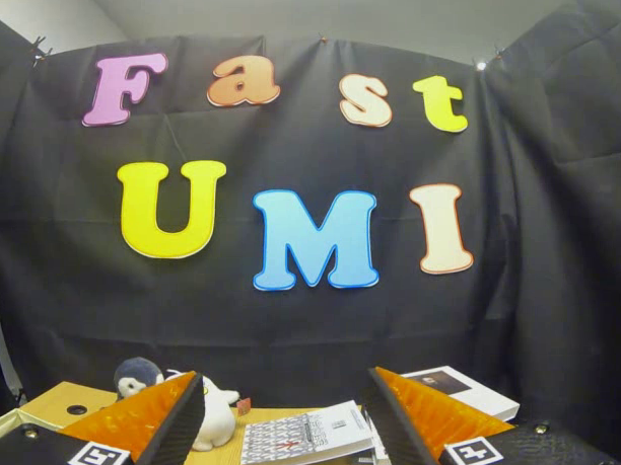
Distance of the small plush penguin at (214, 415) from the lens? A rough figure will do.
Approx. 54 cm
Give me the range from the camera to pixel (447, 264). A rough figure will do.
Approx. 96 cm
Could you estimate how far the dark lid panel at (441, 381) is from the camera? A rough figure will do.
Approx. 60 cm
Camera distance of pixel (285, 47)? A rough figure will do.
Approx. 104 cm
